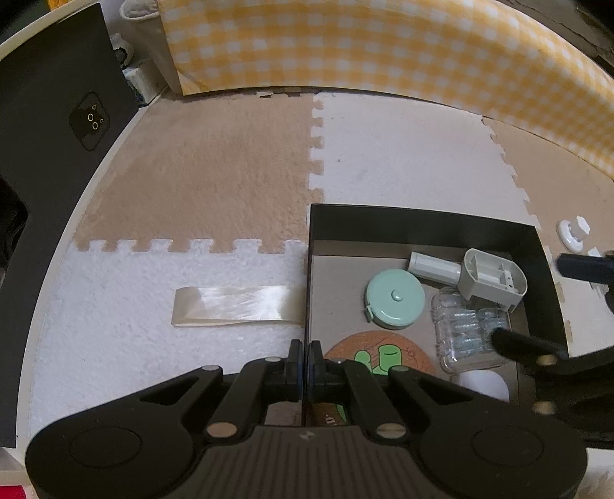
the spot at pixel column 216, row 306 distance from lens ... 23 cm
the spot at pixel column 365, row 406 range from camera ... 7 cm
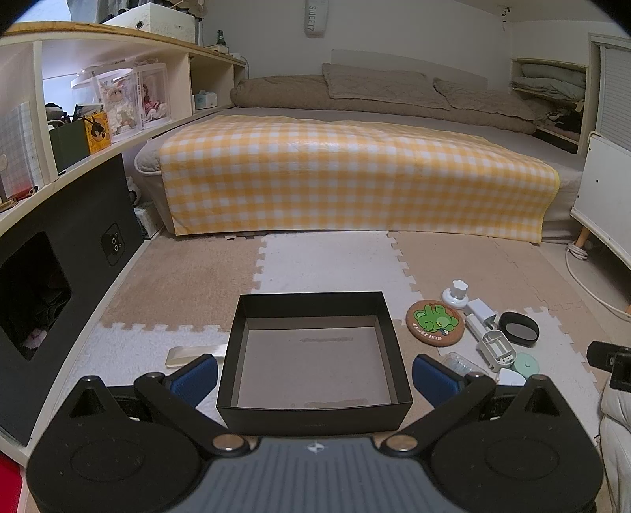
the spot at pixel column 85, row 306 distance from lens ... 44 cm
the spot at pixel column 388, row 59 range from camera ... 149 cm
